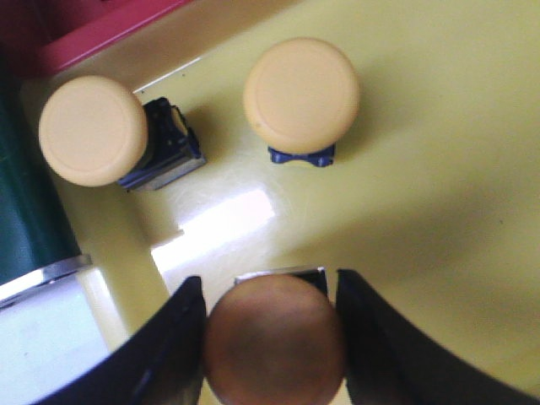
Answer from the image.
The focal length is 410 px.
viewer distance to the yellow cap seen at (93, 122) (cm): 14.4
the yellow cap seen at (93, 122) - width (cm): 3.8
